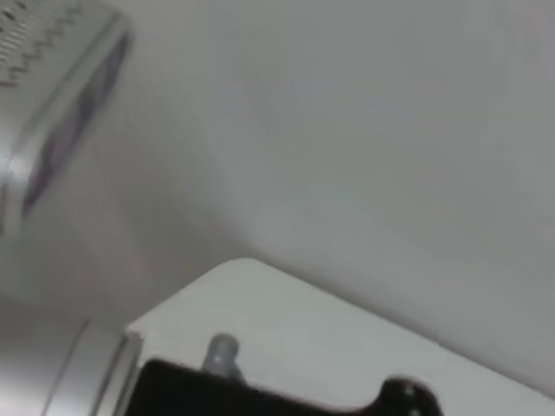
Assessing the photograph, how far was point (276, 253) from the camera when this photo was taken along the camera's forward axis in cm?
77.3

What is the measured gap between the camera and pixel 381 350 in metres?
0.648

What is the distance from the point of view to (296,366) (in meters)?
0.662

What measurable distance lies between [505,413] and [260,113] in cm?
25.8

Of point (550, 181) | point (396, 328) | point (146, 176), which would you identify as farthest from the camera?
point (146, 176)

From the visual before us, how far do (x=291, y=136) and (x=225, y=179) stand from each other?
0.454ft

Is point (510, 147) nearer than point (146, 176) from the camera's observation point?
Yes

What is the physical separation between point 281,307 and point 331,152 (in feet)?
0.524

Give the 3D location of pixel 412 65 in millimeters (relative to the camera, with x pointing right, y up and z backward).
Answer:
(70, 75, -505)

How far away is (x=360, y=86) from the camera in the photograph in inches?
21.87

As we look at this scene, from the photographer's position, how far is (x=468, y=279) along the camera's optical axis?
0.569 meters

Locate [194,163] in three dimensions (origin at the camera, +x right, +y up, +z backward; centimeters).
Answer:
(-6.8, 3.7, -80.8)

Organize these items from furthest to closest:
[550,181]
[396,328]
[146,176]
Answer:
[146,176] → [396,328] → [550,181]

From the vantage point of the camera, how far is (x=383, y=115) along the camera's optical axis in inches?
21.75

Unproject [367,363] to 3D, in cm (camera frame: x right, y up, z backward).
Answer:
(5.9, -10.2, -64.1)

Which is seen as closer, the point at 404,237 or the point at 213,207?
the point at 404,237

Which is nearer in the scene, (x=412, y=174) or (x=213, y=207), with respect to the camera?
(x=412, y=174)

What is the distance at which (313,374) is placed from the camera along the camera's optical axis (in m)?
0.648

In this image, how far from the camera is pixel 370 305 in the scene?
2.257ft

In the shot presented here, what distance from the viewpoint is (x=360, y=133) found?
0.582m

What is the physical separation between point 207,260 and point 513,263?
0.419 metres

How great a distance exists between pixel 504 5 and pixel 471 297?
206mm

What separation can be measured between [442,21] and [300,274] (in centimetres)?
32.8
